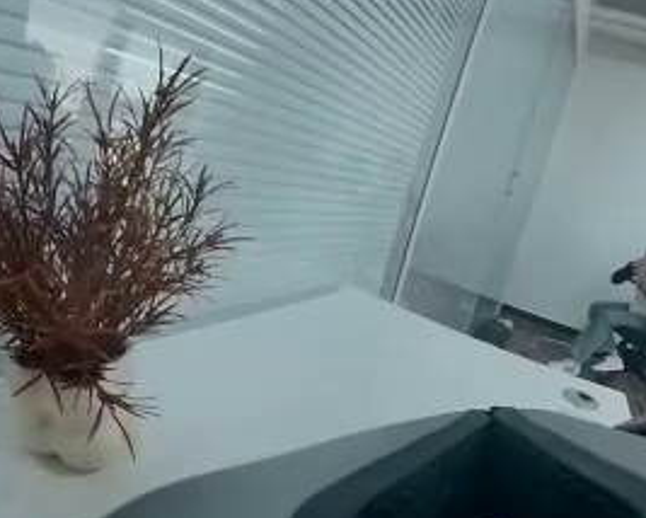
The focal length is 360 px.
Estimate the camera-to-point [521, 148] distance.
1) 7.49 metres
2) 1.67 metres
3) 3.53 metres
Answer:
2)
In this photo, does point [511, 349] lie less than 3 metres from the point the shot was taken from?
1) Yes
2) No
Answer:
1)
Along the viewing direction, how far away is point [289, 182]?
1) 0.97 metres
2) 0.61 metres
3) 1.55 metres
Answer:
2)
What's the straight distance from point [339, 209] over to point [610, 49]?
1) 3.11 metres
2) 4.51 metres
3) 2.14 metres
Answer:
1)
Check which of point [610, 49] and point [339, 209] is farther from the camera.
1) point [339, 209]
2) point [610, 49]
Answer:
2)
